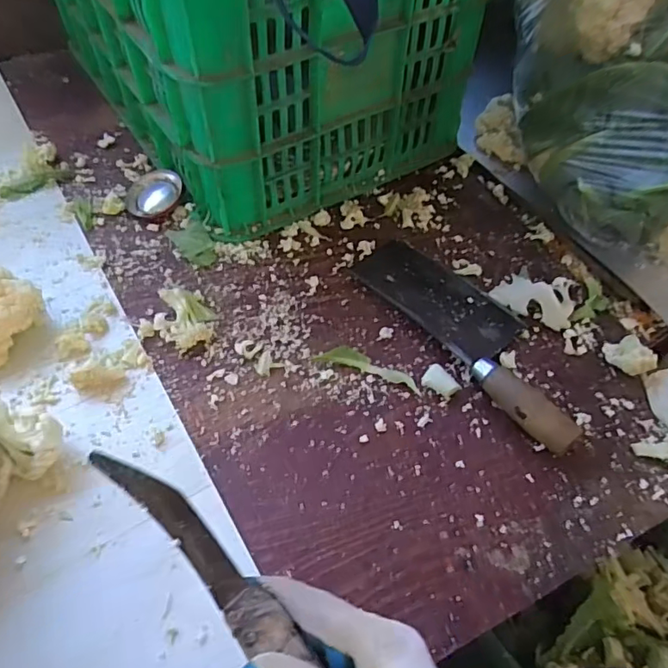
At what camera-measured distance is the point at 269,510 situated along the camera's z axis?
42.8 cm

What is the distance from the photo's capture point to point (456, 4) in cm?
52.0

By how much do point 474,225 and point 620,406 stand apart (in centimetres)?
24.0

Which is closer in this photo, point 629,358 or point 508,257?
point 629,358

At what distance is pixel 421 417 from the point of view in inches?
18.62

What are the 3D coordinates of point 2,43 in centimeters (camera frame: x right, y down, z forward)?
(-45.5, -39.9, 75.9)

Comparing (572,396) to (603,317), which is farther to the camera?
(603,317)

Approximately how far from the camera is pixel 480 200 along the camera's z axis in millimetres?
638

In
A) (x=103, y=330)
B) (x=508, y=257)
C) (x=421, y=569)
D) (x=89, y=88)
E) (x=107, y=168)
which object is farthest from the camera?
(x=89, y=88)

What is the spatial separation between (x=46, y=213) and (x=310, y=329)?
1.056 ft

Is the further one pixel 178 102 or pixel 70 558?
pixel 178 102

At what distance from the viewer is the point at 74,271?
558 mm

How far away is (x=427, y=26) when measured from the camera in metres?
0.523

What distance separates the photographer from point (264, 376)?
49.5 cm

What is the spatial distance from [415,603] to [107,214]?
48.7 cm

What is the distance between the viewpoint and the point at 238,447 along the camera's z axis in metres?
0.457

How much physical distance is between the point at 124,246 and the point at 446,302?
0.336 metres

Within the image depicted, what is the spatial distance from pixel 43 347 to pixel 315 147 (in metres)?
0.318

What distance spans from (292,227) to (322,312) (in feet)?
0.371

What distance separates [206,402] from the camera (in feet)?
1.573

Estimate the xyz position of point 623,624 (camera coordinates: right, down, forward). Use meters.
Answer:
(0.286, 0.287, 0.546)

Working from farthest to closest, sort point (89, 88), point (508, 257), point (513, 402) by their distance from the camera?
point (89, 88) → point (508, 257) → point (513, 402)

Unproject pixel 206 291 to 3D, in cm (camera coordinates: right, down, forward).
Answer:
(-12.6, -4.2, 54.7)
